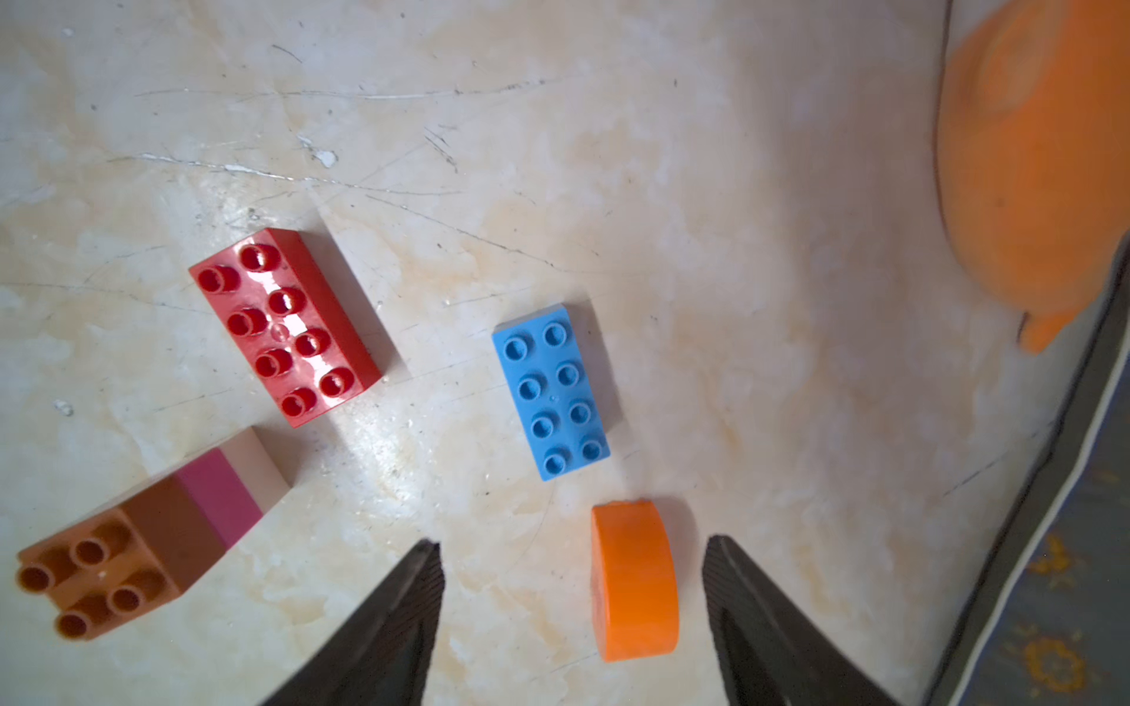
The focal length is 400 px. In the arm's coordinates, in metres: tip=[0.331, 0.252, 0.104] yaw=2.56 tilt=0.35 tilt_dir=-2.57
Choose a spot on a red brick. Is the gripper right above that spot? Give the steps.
Red brick: at (285, 326)
Spot straight below the gripper: (545, 448)
Gap right in the image ~ -0.098 m
Gap up in the image ~ 0.048 m
Image right, in the arm's axes = (cos(yaw), sin(yaw)) = (cos(2.56), sin(2.56)) = (-0.836, 0.549)
Image up, in the arm's axes = (-sin(yaw), cos(yaw)) = (-0.549, -0.836)
Move = gap right * image right + gap up * image up = -0.098 * (-0.836, 0.549) + 0.048 * (-0.549, -0.836) = (0.056, -0.094) m
Goal = tip + move = (0.331, 0.252) + (0.056, -0.094) = (0.387, 0.158) m
Length of the move = sqrt(0.056**2 + (-0.094)**2) = 0.109 m
Lined up (within 0.02 m)? 0.109 >= 0.02, so no
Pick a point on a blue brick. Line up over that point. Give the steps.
Blue brick: at (552, 391)
Spot straight below the gripper: (545, 448)
Gap right in the image ~ 0.003 m
Gap up in the image ~ 0.022 m
Image right, in the arm's axes = (cos(yaw), sin(yaw)) = (cos(2.56), sin(2.56)) = (-0.836, 0.549)
Image up, in the arm's axes = (-sin(yaw), cos(yaw)) = (-0.549, -0.836)
Move = gap right * image right + gap up * image up = 0.003 * (-0.836, 0.549) + 0.022 * (-0.549, -0.836) = (-0.015, -0.017) m
Goal = tip + move = (0.331, 0.252) + (-0.015, -0.017) = (0.316, 0.235) m
Length of the move = sqrt((-0.015)**2 + (-0.017)**2) = 0.023 m
Already lined up (within 0.02 m)? 0.023 >= 0.02, so no
